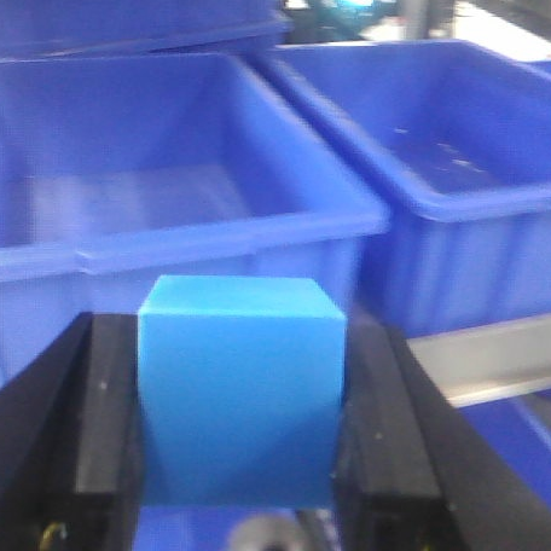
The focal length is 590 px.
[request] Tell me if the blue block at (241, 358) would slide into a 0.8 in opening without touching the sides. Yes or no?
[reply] no
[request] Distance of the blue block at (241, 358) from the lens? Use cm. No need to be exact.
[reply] Roughly 10 cm from the viewpoint.
